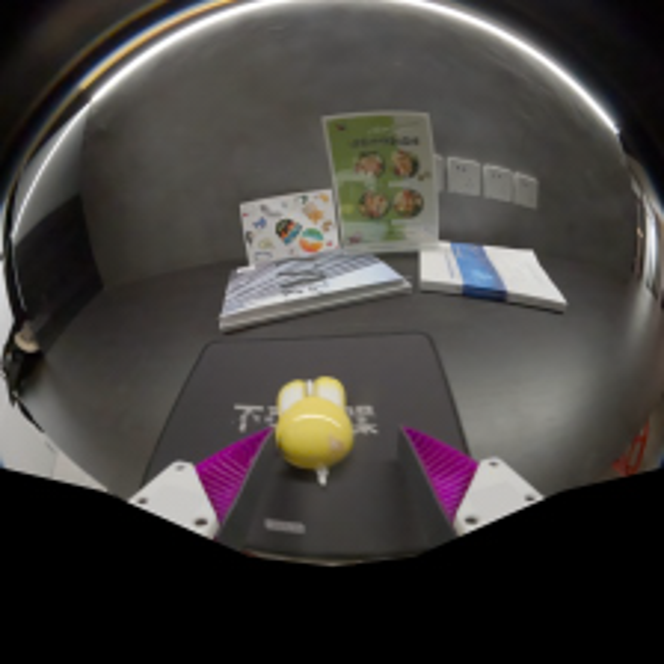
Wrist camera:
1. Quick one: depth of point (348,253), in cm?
54.1 cm.
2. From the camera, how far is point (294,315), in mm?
376 mm.
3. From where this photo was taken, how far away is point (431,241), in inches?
20.2 in.
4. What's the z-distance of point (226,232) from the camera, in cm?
58.9 cm.
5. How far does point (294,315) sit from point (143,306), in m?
0.390 m.
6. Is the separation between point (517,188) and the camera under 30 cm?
No.
